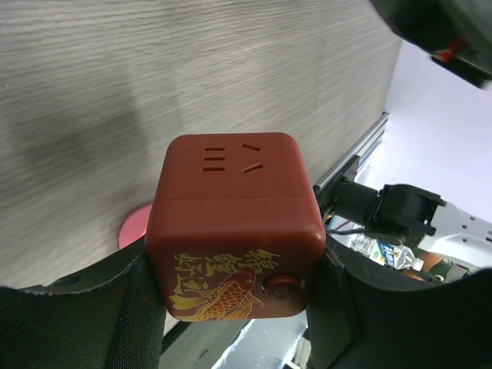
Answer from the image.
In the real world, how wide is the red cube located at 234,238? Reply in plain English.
The width across the red cube located at 234,238 works out to 5.6 cm.
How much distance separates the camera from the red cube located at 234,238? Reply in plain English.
Looking through the camera, the red cube located at 234,238 is about 9.3 cm away.
